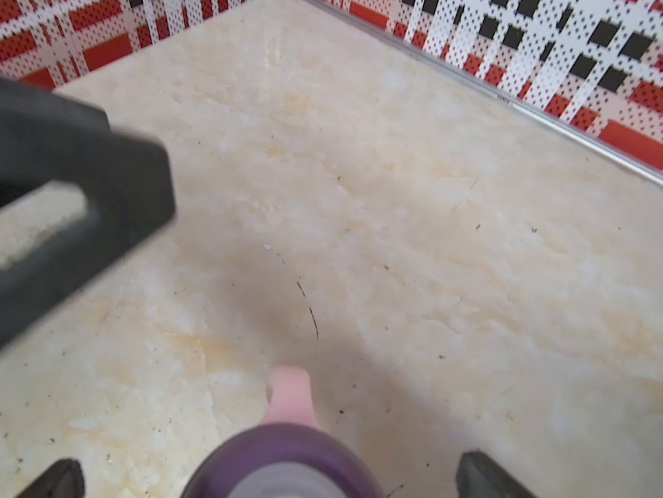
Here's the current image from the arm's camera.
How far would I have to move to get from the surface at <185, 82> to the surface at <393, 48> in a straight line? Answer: ~264 millimeters
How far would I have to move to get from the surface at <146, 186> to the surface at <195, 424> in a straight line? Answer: ~217 millimeters
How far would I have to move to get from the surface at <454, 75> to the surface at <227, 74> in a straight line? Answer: ~283 millimeters
